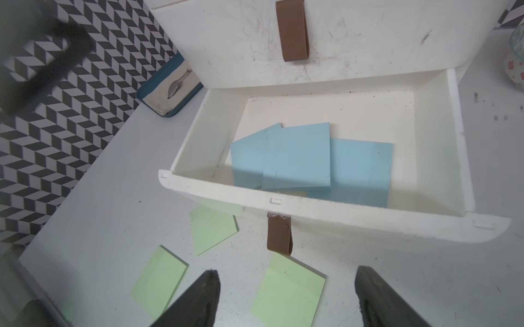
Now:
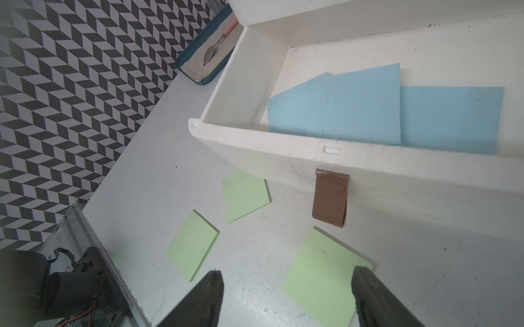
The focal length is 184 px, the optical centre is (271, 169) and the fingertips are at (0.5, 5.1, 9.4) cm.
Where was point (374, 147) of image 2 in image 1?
[302, 199]
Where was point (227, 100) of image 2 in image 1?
[192, 151]
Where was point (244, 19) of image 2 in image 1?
[207, 84]
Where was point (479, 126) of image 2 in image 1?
[377, 171]
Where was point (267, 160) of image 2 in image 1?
[229, 205]
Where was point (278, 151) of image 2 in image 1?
[237, 202]
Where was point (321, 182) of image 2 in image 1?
[271, 222]
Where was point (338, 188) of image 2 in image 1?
[283, 227]
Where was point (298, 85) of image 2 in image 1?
[257, 132]
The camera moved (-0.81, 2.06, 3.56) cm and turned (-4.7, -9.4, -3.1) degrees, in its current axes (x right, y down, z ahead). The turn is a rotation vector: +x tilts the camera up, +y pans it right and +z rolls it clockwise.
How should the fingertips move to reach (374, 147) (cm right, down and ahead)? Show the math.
Same point in image 1: (302, 199)
Lens distortion: small
Without the rotation = (302, 199) rotated by (4.7, 9.4, 3.1) degrees = (332, 187)
Parallax in x = 332 − 374 = -42 px
Pixels from centre = 332 − 271 = 61 px
Depth = (focal length × move right − pixels from centre × move ahead) / parallax = (184 × (-0.81) − 61 × 3.56) / (-42) = (-149.04 − 217.16) / (-42) = -366.2 / (-42) = 8.7 cm
Right of the camera = (x − centre x) × depth / focal length = (374 − 271) × 8.7 / 184 = 4.9 cm
Down from the camera = (y − centre y) × depth / focal length = (147 − 169) × 8.7 / 184 = -1.0 cm
Offset = (right, down, depth) − fingertips = (4.9, -1.0, 8.7) − (0.5, 5.1, 9.4) = (4.4, -6.1, -0.7) cm
Between the fingers? no
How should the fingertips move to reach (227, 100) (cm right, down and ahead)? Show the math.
Same point in image 1: (192, 151)
Lens distortion: small, but non-square pixels can throw off triangulation
Depth by eye ≈ 18.0 cm
Right of the camera ≈ -4.3 cm
Down from the camera ≈ -6.3 cm
Offset = (right, down, depth) − fingertips = (-4.3, -6.3, 18.0) − (0.5, 5.1, 9.4) = (-4.8, -11.4, 8.6) cm
Between the fingers? no
